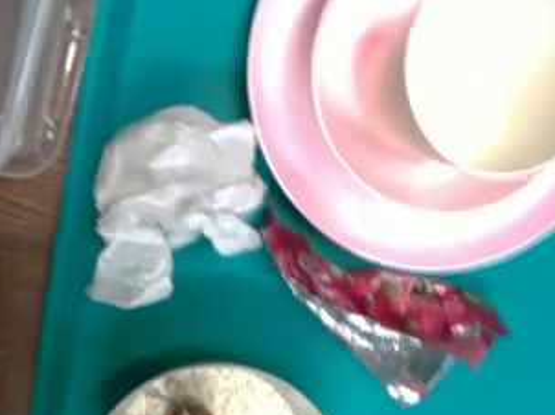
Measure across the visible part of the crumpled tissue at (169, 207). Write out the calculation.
Real size ≈ 7.0 cm
Opposite edges: (95, 204), (257, 212)
Apparent size = √((257 - 95)² + (212 - 204)²) = 162 px
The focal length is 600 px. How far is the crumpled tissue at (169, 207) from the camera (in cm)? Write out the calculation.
Depth = focal length · real size / apparent size = 600 · 7.0 / 162 = 25.9 cm
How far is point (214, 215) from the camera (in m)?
0.252
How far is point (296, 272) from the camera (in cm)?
27.5
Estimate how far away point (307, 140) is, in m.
0.282
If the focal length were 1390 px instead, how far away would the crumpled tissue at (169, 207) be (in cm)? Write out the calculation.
Depth = focal length · real size / apparent size = 1390 · 7.0 / 162 = 60.1 cm
